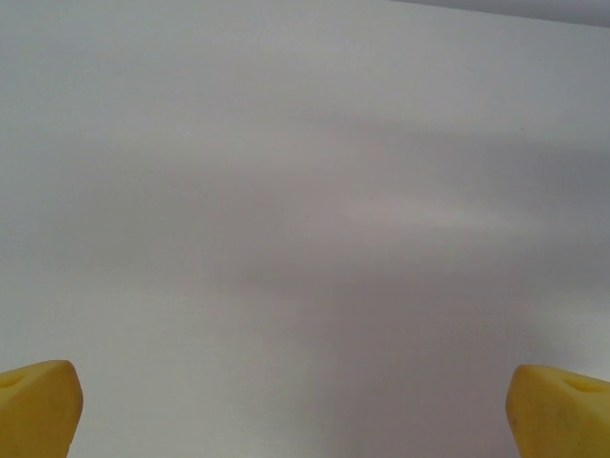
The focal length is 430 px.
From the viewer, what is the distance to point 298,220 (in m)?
0.353

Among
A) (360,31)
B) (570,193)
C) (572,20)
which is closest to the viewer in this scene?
(570,193)

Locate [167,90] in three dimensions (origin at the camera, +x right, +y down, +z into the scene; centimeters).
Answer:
(-12.7, -12.8, 39.1)

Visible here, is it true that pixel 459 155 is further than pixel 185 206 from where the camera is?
Yes

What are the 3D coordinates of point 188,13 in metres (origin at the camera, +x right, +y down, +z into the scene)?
(-0.121, -0.224, 0.437)

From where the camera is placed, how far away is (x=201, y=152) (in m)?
0.367

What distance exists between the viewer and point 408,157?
1.301ft

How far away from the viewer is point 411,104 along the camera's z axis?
42.4 centimetres

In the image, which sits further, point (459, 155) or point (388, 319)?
point (459, 155)

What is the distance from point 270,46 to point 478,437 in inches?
15.38

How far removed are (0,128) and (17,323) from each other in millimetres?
172

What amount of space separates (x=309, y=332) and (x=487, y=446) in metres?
0.146

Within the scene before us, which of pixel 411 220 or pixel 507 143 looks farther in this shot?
pixel 507 143

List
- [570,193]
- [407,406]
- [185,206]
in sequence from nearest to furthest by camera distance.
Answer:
[407,406] → [185,206] → [570,193]

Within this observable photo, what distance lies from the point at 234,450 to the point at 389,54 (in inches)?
15.53

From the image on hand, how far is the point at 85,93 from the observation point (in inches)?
14.86

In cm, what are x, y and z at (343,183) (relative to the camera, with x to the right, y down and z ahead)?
(3.3, -4.0, 37.5)

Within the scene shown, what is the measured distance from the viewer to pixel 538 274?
1.191ft

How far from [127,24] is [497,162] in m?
0.388

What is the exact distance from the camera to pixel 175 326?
0.994ft

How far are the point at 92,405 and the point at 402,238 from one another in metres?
0.260

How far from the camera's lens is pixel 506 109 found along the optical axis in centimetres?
43.9

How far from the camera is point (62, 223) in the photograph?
1.058 feet
